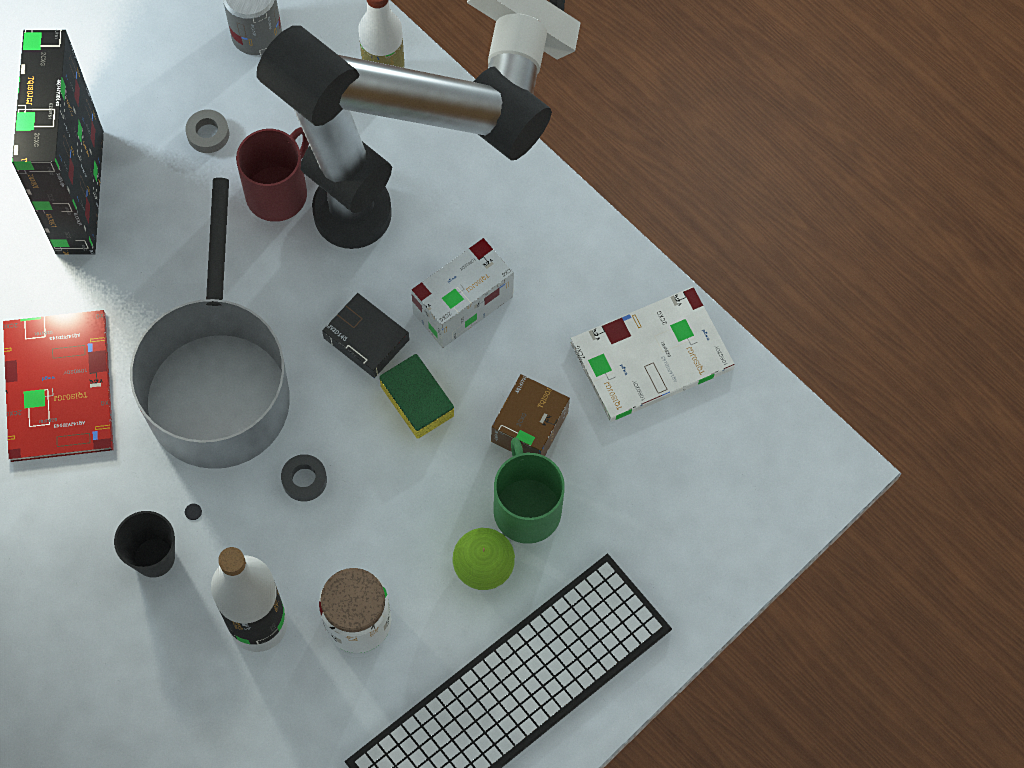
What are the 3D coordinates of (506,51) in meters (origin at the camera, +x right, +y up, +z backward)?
(-0.007, 0.425, -2.569)

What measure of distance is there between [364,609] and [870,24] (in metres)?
1.965

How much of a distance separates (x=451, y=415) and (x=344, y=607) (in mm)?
336

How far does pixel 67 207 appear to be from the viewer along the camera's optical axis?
8.706ft

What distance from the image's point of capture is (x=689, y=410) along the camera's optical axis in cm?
272.4

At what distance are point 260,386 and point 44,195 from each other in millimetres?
381

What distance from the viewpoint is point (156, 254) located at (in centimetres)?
279.5

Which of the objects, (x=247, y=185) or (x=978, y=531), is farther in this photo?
(x=978, y=531)

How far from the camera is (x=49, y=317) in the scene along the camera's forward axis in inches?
108.09

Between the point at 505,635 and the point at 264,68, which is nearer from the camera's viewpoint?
the point at 264,68

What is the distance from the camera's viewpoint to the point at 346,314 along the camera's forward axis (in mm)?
2735

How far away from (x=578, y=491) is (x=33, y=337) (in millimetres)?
770

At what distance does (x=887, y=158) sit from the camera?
384.5 cm

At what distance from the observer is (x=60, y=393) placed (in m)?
2.706

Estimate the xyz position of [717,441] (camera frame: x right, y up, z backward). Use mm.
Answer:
(277, -77, -2709)

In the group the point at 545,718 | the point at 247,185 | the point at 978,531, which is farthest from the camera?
the point at 978,531

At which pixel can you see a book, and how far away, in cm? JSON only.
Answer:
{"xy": [57, 386], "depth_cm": 271.0}

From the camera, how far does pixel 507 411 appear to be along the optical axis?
2.655 meters
